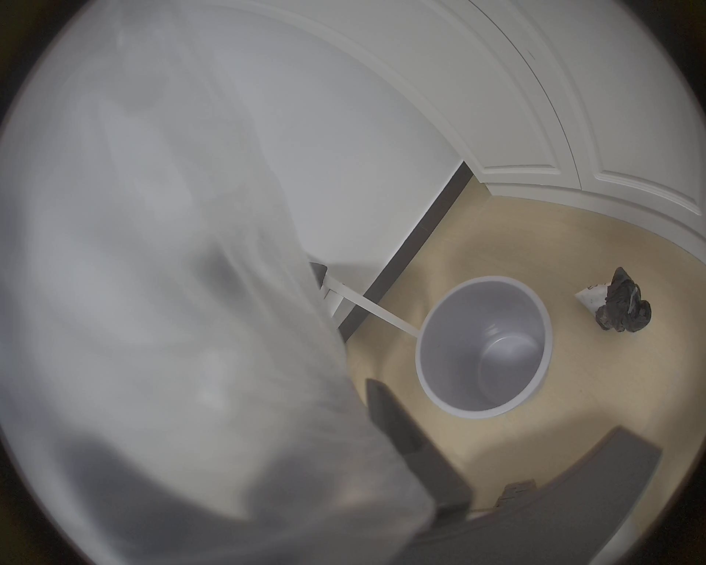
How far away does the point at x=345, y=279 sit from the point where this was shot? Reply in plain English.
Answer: Estimated at 88.7 cm.
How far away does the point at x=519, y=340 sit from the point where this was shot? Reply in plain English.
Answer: Estimated at 34.6 cm.
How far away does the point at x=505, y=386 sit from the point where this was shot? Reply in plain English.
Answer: Estimated at 33.1 cm.
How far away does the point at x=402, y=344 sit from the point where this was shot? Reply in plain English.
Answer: Estimated at 69.1 cm.
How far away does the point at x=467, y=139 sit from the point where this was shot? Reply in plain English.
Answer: Estimated at 45.0 cm.
